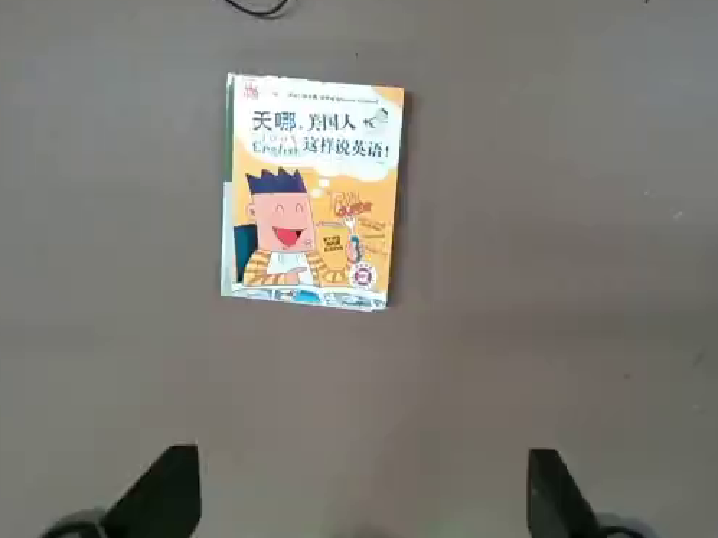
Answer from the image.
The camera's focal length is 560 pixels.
Query: Between the orange-yellow book located at <312, 191> and the spot at pixel <323, 492>, how far is it, in inches? Just the number.
Result: 15.0
Query: Between the spot at pixel <620, 46> and the spot at pixel <610, 139>, how far is it, in inches? Just the number.
Result: 3.7
Query: Between the spot at pixel <584, 525> and the spot at pixel <143, 279>, how far is it, in inches? Just the number.
Result: 25.2
Query: Between the spot at pixel <610, 394> and the spot at pixel <351, 302>, how far is it, in inches? Just the number.
Result: 12.9
